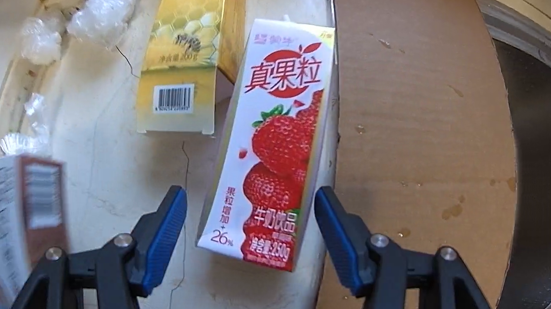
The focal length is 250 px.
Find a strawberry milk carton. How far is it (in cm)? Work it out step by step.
Pixel: (259, 197)
Edge pixels: (224, 128), (320, 152)
Apparent span = √((320 − 224)² + (152 − 128)²) = 99 px
True span ≈ 4.9 cm
Depth = focal length × true span / apparent span = 250 × 4.9 / 99 = 12.4 cm
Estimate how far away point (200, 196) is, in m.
0.157
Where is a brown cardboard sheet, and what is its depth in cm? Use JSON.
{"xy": [427, 161], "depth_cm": 13.0}
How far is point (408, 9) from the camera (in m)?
0.163
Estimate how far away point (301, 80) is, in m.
0.129
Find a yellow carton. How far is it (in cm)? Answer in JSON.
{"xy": [197, 34], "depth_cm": 14.5}
